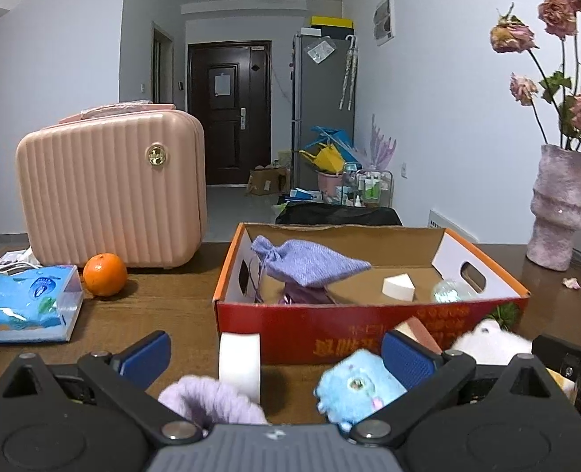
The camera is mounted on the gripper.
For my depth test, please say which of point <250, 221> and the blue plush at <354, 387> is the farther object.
point <250, 221>
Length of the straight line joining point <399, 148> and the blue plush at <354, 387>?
~1.92 m
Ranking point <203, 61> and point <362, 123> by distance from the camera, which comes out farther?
point <203, 61>
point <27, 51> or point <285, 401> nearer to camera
point <285, 401>
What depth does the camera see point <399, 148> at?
~1.92 m
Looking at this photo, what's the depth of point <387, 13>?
~1.80 m
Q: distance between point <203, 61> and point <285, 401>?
~4.84 m
